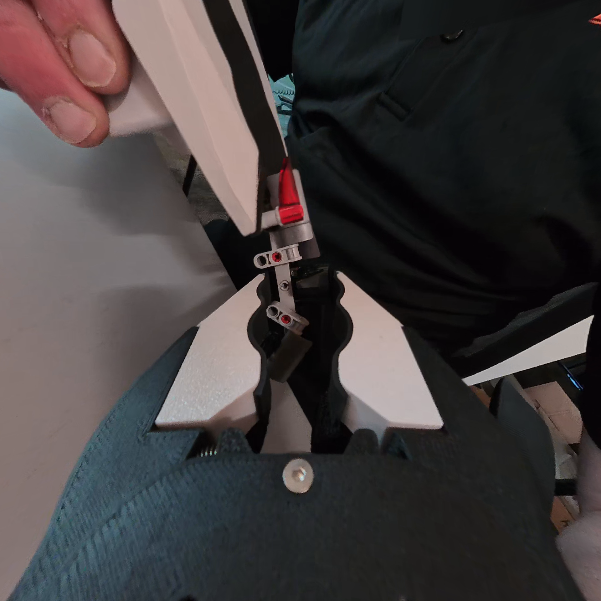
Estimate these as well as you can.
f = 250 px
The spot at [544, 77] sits 5.8 inches from the camera.
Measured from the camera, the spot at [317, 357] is 10.3 inches away.
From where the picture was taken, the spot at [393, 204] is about 8.1 inches away.
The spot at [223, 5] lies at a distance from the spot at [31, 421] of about 7.8 inches.
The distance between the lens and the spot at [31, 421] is 4.9 inches.
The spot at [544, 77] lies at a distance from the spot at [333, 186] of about 5.4 inches.
